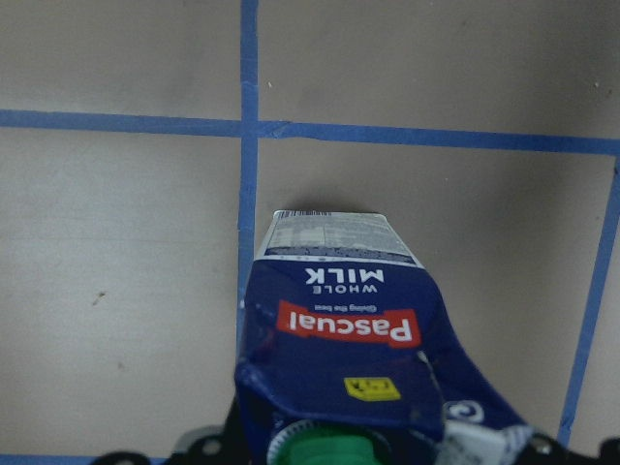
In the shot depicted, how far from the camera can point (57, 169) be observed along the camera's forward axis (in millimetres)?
272

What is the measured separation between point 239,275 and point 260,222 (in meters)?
0.04

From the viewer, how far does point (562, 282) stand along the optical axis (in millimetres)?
305

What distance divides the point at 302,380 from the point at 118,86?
0.722ft

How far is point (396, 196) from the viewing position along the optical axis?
0.937 ft

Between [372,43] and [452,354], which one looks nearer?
[452,354]

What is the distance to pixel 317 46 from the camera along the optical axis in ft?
0.86

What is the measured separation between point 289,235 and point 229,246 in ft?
0.26

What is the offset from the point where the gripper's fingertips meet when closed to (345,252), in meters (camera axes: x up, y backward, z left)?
(0.050, -0.044, -0.003)

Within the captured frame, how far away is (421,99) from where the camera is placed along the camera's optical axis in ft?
0.89

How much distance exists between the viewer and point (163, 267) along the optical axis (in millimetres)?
290

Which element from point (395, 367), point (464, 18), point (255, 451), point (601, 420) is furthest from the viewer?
point (601, 420)

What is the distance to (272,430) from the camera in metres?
0.11

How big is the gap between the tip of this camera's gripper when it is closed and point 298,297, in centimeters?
3.9

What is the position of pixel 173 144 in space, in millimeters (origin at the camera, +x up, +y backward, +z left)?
(51, -272, 86)

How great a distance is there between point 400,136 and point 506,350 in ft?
0.56

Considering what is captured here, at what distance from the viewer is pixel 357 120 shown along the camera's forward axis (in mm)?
273

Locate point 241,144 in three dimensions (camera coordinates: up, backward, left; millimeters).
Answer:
(52, -274, 45)

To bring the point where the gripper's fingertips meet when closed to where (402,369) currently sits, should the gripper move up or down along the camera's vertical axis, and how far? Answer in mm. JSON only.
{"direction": "up", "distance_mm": 19}

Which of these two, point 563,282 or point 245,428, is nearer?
point 245,428

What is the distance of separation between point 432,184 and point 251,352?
0.19 m

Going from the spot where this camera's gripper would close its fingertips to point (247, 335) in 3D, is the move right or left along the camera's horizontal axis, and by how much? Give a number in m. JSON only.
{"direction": "left", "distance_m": 0.033}

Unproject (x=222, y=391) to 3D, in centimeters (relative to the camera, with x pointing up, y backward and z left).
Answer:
(-11.4, -31.4, 6.6)

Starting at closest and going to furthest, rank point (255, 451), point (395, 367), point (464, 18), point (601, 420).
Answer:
point (255, 451) < point (395, 367) < point (464, 18) < point (601, 420)

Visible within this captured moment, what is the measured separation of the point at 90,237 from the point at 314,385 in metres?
0.22

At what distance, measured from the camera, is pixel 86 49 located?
257 mm

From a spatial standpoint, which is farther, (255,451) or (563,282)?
(563,282)
